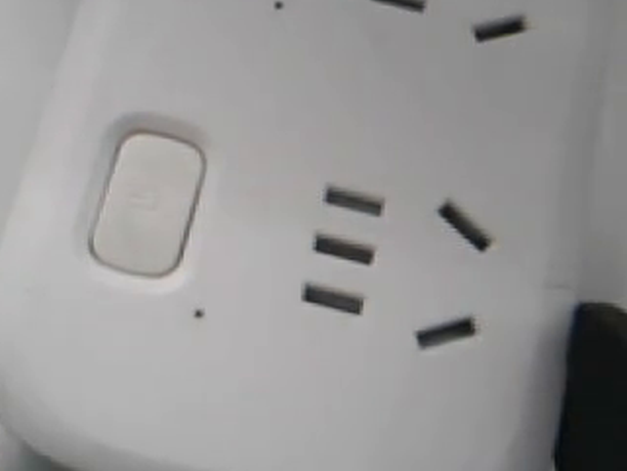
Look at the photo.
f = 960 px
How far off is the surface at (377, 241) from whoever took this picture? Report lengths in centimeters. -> 11.2 centimeters.
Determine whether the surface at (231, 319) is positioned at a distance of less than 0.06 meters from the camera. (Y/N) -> N.
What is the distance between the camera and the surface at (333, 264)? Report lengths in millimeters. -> 111 millimeters.
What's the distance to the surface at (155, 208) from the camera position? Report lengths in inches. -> 4.3 inches.
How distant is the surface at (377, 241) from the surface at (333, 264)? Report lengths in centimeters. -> 0.6 centimeters.
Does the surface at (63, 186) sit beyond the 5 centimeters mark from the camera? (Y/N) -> Y.
